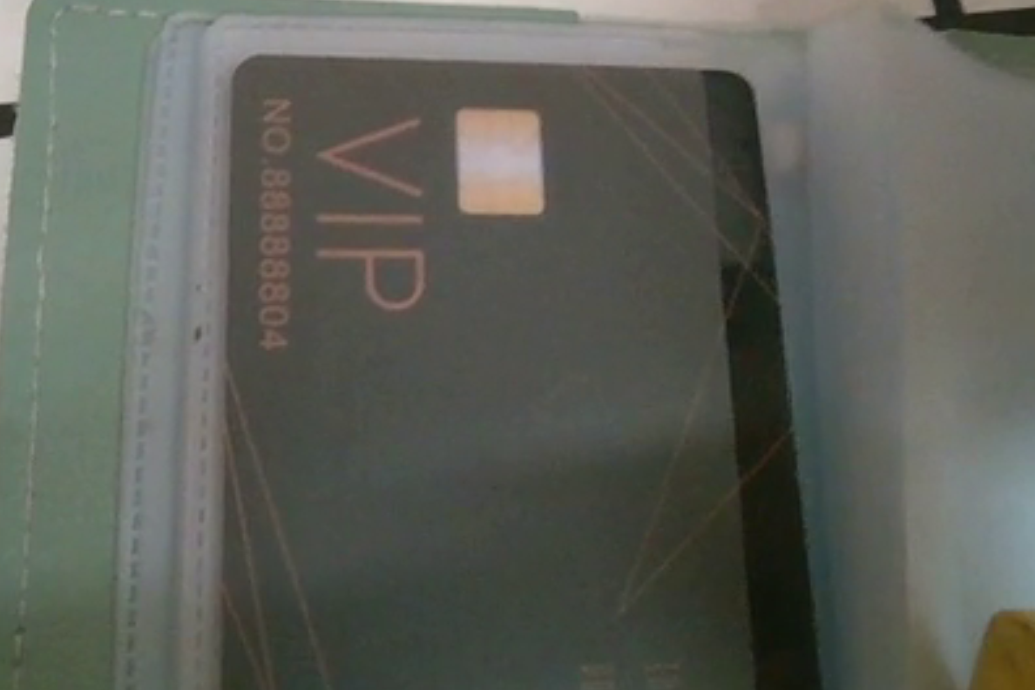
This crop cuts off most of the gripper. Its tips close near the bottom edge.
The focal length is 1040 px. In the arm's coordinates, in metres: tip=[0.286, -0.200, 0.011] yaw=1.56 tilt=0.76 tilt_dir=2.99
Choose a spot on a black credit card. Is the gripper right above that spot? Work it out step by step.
Black credit card: at (521, 680)
Spot straight below the gripper: (465, 659)
Error right in the image ≈ 0.005 m
Error up in the image ≈ -0.002 m
Image right, in the arm's axes = (cos(yaw), sin(yaw)) = (cos(1.56), sin(1.56)) = (0.011, 1.000)
Image up, in the arm's axes = (-sin(yaw), cos(yaw)) = (-1.000, 0.011)
Move = error right * image right + error up * image up = 0.005 * (0.011, 1.000) + (-0.002) * (-1.000, 0.011) = (0.002, 0.005) m
Goal = tip + move = (0.286, -0.200) + (0.002, 0.005) = (0.288, -0.195) m
Distance to move = sqrt(0.002^2 + 0.005^2) = 0.005 m
Lined up (within 0.02 m)? 0.005 < 0.02, so yes
